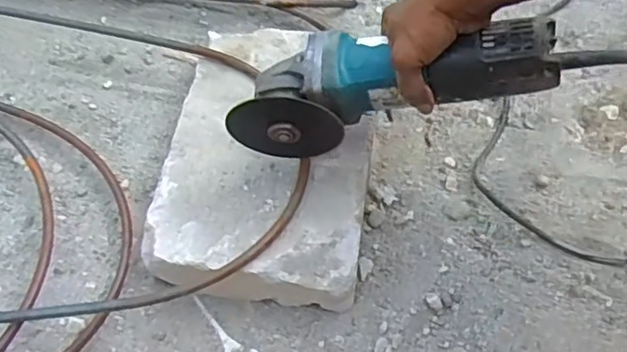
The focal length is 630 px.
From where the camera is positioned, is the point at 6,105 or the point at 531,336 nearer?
the point at 531,336

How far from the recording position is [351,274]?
0.565 m

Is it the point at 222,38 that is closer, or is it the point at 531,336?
the point at 531,336

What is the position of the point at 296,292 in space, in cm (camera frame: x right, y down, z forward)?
(-1.6, 10.9, 59.0)

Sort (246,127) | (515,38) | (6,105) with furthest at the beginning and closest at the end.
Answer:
(6,105)
(246,127)
(515,38)

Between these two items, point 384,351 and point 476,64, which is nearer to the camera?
point 476,64

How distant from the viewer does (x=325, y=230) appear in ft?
1.852

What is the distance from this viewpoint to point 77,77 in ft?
2.377

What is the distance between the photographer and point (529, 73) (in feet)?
1.656

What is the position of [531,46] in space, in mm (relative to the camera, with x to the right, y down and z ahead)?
(171, -101, 494)

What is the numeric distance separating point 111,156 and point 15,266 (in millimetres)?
147

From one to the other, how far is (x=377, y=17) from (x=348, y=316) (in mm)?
426

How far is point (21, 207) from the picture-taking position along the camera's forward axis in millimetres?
637

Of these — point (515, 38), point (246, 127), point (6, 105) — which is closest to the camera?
point (515, 38)

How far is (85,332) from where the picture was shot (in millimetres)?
579

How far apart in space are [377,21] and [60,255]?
0.485 m

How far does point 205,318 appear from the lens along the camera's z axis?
1.945 feet

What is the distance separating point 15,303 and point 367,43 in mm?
409

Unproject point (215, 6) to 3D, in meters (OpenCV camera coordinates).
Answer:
(-0.122, -0.212, 0.787)

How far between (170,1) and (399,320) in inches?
18.99

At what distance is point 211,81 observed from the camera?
2.173 feet

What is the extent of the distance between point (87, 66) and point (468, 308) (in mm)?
502

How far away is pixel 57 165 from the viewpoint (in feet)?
2.184
